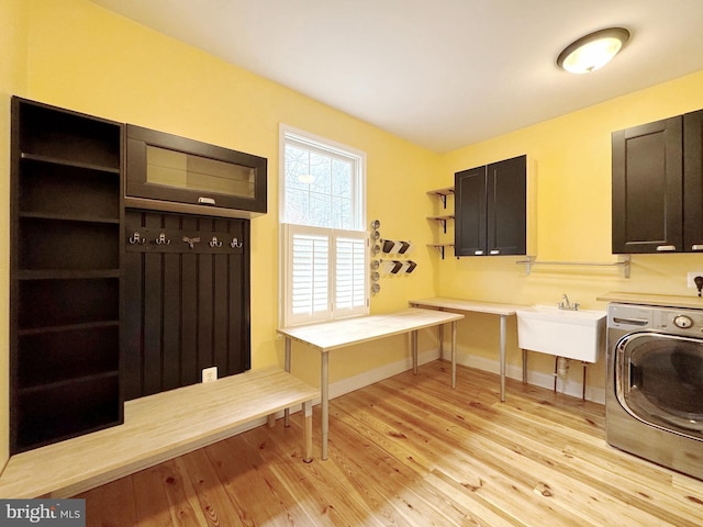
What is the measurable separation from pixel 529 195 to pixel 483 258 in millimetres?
874

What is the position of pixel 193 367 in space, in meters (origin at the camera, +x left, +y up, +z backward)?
(1.05, -0.69, -1.88)

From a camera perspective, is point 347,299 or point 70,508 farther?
point 347,299

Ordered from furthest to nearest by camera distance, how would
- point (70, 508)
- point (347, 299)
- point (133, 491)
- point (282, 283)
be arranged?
point (347, 299)
point (282, 283)
point (133, 491)
point (70, 508)

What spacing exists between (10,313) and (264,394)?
120 centimetres

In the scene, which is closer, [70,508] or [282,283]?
[70,508]

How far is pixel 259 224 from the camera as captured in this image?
2.18 m

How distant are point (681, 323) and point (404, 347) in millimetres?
2206

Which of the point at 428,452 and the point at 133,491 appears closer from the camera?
the point at 133,491

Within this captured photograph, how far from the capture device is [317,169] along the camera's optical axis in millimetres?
2613

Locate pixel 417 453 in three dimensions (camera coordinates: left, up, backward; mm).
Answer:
(-437, -1253, -1855)

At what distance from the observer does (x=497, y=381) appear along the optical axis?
2961mm

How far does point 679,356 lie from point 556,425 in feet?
3.04

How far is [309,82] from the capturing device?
225 centimetres

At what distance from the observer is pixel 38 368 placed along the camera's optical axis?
4.42 ft

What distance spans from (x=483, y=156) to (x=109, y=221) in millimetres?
3519

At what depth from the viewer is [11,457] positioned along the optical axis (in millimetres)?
1157

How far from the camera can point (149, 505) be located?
143 cm

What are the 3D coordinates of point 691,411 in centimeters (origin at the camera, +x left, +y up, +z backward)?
(-199, -87, -165)

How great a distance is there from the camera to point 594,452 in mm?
1847

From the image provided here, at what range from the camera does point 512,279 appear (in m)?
3.09

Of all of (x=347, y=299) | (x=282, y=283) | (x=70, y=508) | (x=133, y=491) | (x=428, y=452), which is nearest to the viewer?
(x=70, y=508)

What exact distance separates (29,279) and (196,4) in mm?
1628
